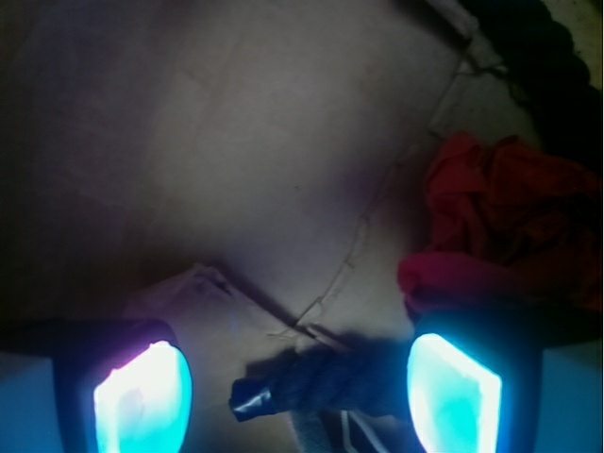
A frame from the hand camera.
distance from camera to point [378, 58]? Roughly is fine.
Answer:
about 4 in
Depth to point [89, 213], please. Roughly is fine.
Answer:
about 4 in
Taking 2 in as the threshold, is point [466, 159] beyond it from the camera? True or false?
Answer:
true
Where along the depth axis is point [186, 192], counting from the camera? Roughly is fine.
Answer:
about 4 in
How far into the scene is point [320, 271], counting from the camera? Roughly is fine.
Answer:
about 4 in
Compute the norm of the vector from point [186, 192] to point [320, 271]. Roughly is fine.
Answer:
about 2 in
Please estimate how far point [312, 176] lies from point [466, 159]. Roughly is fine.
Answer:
about 2 in
